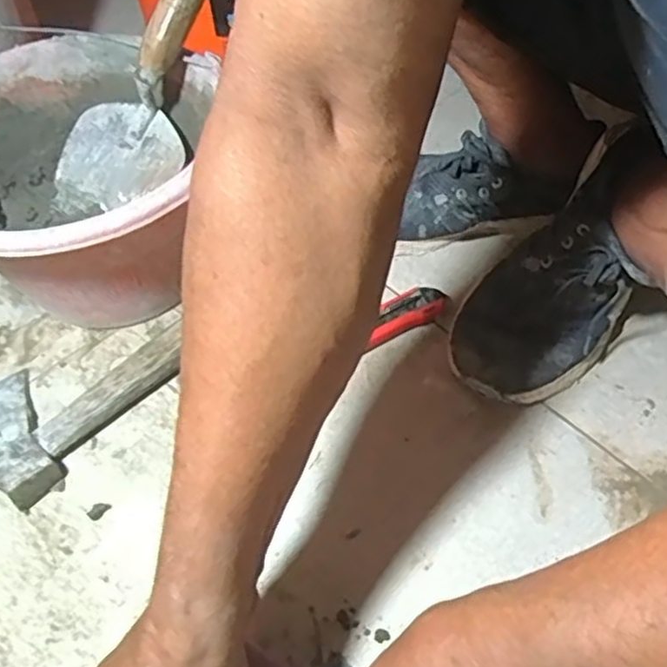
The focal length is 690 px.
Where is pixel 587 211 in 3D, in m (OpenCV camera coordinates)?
(0.190, -0.091, 0.499)

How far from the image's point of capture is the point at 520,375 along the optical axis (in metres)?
0.54

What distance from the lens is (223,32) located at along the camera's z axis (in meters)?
0.76

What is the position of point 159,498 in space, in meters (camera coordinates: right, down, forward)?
(-0.124, 0.117, 0.522)

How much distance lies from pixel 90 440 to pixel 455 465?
27.7 cm

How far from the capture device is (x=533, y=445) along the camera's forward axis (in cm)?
53.7

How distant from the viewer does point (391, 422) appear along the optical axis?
1.808ft

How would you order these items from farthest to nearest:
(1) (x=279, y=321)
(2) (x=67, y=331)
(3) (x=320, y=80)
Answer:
(2) (x=67, y=331)
(1) (x=279, y=321)
(3) (x=320, y=80)

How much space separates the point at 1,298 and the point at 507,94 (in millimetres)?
472

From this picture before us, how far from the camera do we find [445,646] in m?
0.34

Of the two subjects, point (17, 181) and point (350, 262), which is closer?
point (350, 262)

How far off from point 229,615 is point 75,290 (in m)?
0.29

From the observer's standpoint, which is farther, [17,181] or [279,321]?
[17,181]

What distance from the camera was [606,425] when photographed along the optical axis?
54.5 cm

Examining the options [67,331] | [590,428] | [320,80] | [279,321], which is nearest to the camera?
[320,80]

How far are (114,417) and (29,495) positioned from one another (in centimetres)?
7.8

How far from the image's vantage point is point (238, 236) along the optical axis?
29.8 centimetres

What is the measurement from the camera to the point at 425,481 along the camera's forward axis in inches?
20.75

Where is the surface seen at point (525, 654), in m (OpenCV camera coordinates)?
(0.082, 0.135, 0.305)

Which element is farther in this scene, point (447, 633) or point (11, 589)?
point (11, 589)

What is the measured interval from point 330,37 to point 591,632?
25.3cm

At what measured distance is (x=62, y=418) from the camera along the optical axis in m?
0.54

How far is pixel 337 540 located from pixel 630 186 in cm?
32.7
